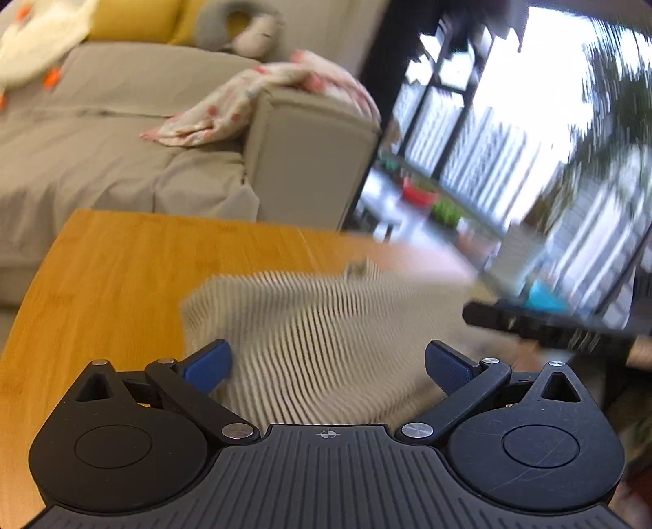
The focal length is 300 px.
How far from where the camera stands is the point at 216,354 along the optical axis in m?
0.12

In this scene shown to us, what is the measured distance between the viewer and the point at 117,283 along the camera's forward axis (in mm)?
201

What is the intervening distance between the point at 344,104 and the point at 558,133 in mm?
1843

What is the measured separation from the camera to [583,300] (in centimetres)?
155.5

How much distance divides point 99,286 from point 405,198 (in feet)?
8.69

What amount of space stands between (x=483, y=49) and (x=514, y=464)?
3156 millimetres

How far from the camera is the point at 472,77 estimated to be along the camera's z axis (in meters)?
2.25

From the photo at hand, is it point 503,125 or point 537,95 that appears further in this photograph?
point 503,125

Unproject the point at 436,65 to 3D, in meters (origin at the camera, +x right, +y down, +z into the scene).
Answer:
(1.181, -2.231, 2.646)

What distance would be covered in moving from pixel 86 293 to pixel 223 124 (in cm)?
60.0

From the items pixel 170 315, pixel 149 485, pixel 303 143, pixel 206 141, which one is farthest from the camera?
pixel 206 141

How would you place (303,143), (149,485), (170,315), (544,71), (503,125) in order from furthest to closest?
(503,125) → (544,71) → (303,143) → (170,315) → (149,485)

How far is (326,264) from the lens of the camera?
32.2cm

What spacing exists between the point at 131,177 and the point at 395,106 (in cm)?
106.8

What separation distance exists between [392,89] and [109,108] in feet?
3.59

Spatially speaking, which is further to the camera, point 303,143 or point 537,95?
point 537,95

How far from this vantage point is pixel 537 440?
48 mm

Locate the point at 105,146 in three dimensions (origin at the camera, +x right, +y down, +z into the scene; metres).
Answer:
(-0.539, -0.300, 0.552)

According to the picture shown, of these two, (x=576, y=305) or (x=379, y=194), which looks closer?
(x=576, y=305)

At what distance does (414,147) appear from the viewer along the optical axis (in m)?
3.18

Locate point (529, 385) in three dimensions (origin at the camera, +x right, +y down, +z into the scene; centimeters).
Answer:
(6.4, 3.7, 7.7)

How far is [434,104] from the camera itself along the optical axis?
2820 millimetres

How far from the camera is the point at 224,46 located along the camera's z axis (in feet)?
2.80
